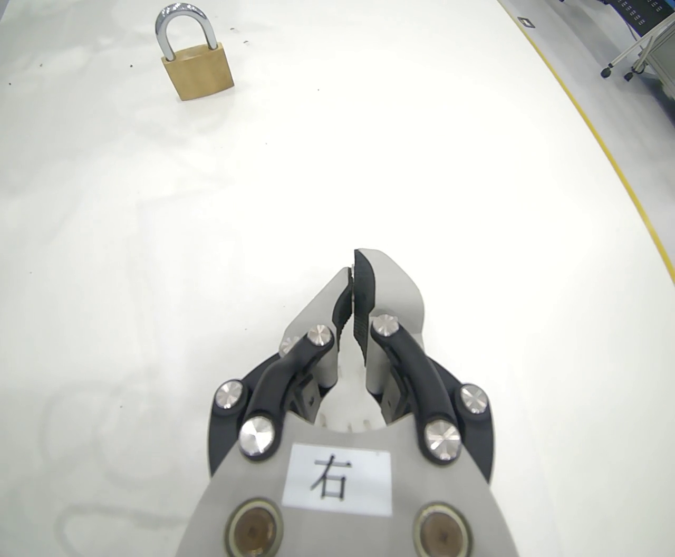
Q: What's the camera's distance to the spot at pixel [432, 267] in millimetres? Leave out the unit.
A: 175
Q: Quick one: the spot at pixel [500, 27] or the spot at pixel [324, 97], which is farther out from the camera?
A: spot at pixel [500, 27]
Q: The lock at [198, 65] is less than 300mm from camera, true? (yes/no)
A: yes
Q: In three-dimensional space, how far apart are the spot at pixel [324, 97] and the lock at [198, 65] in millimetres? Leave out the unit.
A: 99
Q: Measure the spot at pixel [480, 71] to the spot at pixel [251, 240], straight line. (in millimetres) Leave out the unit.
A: 279
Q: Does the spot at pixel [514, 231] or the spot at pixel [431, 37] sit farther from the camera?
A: spot at pixel [431, 37]
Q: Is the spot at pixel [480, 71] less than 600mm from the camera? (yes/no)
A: yes
